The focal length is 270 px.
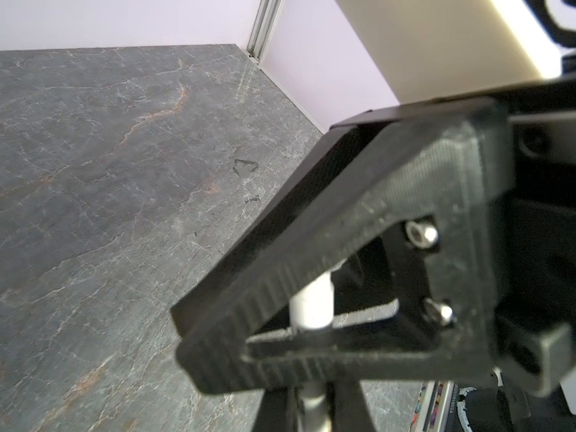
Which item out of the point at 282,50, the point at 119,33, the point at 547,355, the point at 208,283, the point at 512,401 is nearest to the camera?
the point at 547,355

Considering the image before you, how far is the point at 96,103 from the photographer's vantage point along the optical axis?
0.40 meters

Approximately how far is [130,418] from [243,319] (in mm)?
261

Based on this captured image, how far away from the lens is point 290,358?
0.227ft

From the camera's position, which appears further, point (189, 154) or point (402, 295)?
point (189, 154)

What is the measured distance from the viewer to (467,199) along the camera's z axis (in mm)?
54

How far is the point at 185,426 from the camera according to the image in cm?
25.9

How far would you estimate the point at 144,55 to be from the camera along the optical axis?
49.1 cm

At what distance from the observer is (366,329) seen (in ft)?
0.25

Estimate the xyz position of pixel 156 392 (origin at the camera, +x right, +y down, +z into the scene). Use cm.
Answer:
(-11.9, 15.2, 26.4)

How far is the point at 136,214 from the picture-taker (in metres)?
0.34

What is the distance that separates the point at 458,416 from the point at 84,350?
0.46 m

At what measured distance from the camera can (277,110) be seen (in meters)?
0.58

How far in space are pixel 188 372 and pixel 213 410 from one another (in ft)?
0.82

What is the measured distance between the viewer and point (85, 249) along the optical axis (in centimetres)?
30.1

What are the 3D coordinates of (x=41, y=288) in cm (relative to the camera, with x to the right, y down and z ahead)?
(-22.7, 6.2, 27.1)

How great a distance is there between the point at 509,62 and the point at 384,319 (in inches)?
2.72

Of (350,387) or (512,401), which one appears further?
(512,401)

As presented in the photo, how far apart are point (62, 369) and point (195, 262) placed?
139mm

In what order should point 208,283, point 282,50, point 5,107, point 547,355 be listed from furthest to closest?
1. point 282,50
2. point 5,107
3. point 208,283
4. point 547,355

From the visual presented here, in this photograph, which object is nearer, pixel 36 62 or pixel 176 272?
pixel 176 272

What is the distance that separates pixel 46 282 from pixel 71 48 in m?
0.35

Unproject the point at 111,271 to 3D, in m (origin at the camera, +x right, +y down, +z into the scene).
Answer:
(-0.183, 0.054, 0.300)
